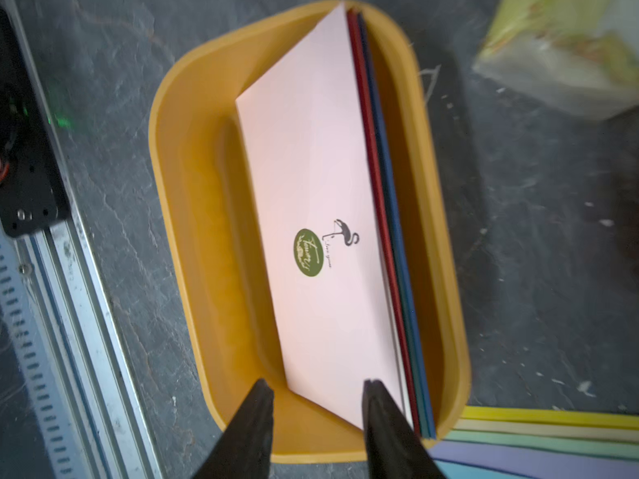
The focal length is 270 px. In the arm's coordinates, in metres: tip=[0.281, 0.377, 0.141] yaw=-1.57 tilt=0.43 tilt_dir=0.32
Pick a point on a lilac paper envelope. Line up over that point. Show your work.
Lilac paper envelope: pixel (530, 457)
Going straight down, the gripper lands at: (341, 316)
Gap right in the picture ~ 0.140 m
Gap up in the picture ~ -0.113 m
Picture right, in the arm's axes = (cos(yaw), sin(yaw)) = (cos(-1.57), sin(-1.57)) = (0.001, -1.000)
Picture up, in the arm's axes = (-sin(yaw), cos(yaw)) = (1.000, 0.001)
Move = gap right * picture right + gap up * picture up = 0.140 * (0.001, -1.000) + (-0.113) * (1.000, 0.001) = (-0.113, -0.140) m
Goal = tip + move = (0.281, 0.377) + (-0.113, -0.140) = (0.168, 0.237) m
Distance to move = sqrt((-0.113)**2 + (-0.140)**2) = 0.180 m
Already lined up (within 0.02 m)? 0.180 >= 0.02, so no
